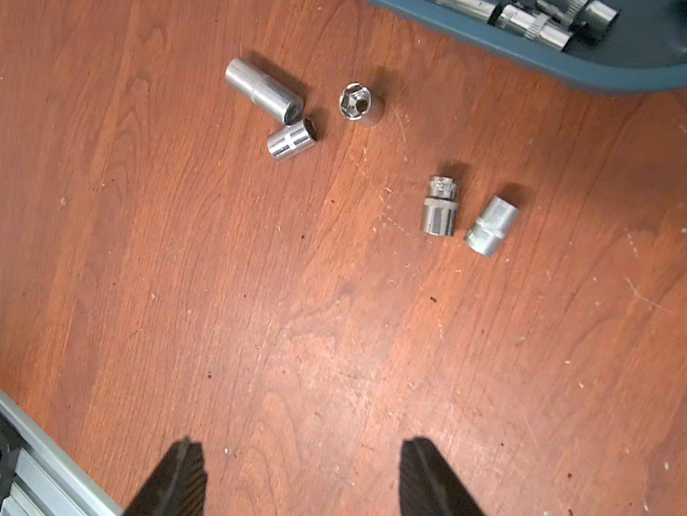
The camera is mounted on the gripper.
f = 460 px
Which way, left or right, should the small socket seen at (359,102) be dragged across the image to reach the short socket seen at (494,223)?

Right

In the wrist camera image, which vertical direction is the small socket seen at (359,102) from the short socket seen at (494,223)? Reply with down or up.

Up

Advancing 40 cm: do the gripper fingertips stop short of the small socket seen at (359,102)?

Nope

